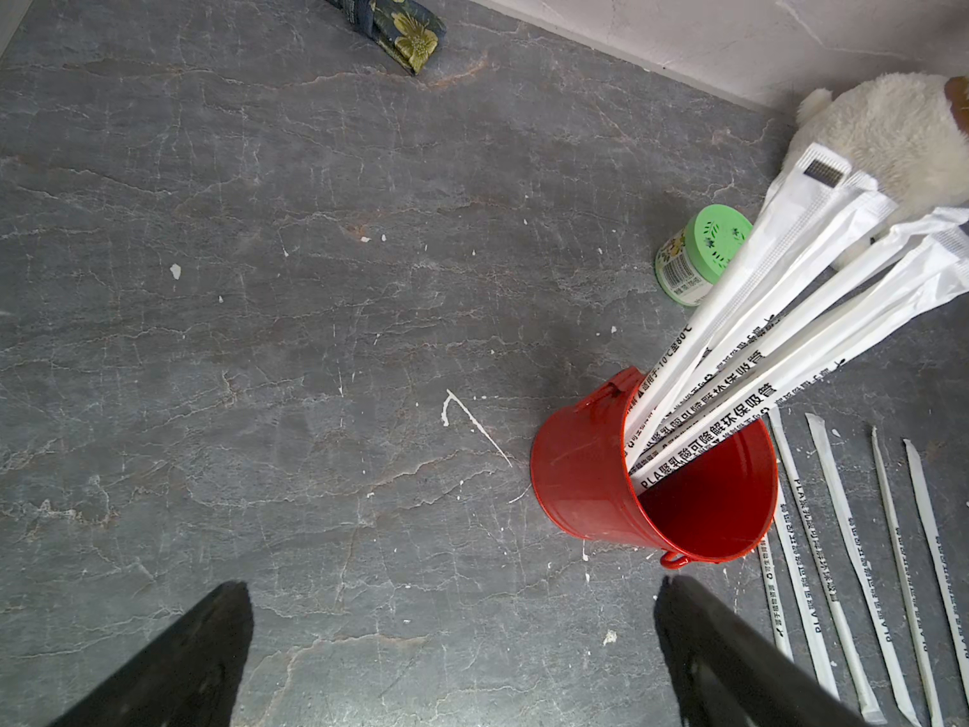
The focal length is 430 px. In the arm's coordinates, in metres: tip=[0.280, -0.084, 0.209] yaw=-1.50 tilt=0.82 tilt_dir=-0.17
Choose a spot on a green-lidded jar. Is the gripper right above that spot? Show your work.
Green-lidded jar: at (694, 257)
Spot straight below the gripper: (381, 552)
Offset right in the image ≈ 0.234 m
Offset up in the image ≈ 0.207 m
Image right, in the arm's axes = (cos(yaw), sin(yaw)) = (cos(-1.50), sin(-1.50)) = (0.071, -0.997)
Image up, in the arm's axes = (-sin(yaw), cos(yaw)) = (0.997, 0.071)
Move = offset right × image right + offset up × image up = 0.234 × (0.071, -0.997) + 0.207 × (0.997, 0.071) = (0.223, -0.219) m
Target = tip + move = (0.280, -0.084) + (0.223, -0.219) = (0.503, -0.303) m
Distance to move = √(0.223² + (-0.219)²) = 0.313 m
Lined up (within 0.02 m)? 0.313 ≥ 0.02, so no
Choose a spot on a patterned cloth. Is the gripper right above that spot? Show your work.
Patterned cloth: at (404, 27)
Spot straight below the gripper: (381, 552)
Offset right in the image ≈ -0.005 m (as if seen from straight overhead; perspective puts the point's pixel right of the landing spot)
Offset up in the image ≈ 0.384 m
Image right, in the arm's axes = (cos(yaw), sin(yaw)) = (cos(-1.50), sin(-1.50)) = (0.071, -0.997)
Image up, in the arm's axes = (-sin(yaw), cos(yaw)) = (0.997, 0.071)
Move = offset right × image right + offset up × image up = -0.005 × (0.071, -0.997) + 0.384 × (0.997, 0.071) = (0.382, 0.032) m
Target = tip + move = (0.280, -0.084) + (0.382, 0.032) = (0.662, -0.052) m
Distance to move = √(0.382² + 0.032²) = 0.383 m
Lined up (within 0.02 m)? 0.383 ≥ 0.02, so no
